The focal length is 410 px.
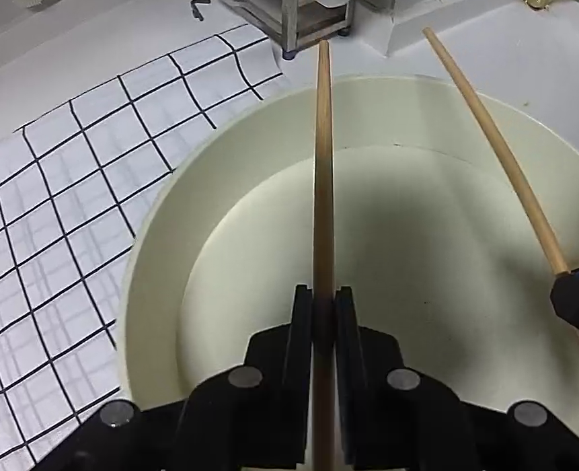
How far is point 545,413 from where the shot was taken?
0.206ft

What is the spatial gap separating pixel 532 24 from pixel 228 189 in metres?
0.458

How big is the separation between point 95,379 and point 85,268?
77 millimetres

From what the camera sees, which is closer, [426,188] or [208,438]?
[208,438]

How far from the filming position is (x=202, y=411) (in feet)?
0.238

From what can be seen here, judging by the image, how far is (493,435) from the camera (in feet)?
0.221

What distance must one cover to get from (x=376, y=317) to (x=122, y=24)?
0.402m

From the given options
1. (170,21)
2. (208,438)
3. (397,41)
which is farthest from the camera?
(170,21)

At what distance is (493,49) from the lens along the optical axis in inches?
14.93

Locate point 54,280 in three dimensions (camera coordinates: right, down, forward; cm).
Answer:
(-16.5, 3.5, 25.5)

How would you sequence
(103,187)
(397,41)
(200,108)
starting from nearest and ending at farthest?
1. (103,187)
2. (200,108)
3. (397,41)

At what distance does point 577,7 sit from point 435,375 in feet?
1.749

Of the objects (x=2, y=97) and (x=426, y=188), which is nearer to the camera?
(x=426, y=188)

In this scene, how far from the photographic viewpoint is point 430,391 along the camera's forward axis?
0.249 ft

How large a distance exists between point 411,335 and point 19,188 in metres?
0.309

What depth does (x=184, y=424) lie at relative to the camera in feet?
0.225

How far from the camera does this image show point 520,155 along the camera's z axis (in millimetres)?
244

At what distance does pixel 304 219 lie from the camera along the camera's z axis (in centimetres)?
25.1

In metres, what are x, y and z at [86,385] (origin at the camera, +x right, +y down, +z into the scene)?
(-0.128, 0.096, 0.224)

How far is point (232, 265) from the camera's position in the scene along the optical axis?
237 millimetres

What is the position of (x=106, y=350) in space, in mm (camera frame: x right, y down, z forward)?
(-116, 74, 235)

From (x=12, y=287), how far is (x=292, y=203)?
21.4 cm

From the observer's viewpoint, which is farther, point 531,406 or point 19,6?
point 19,6
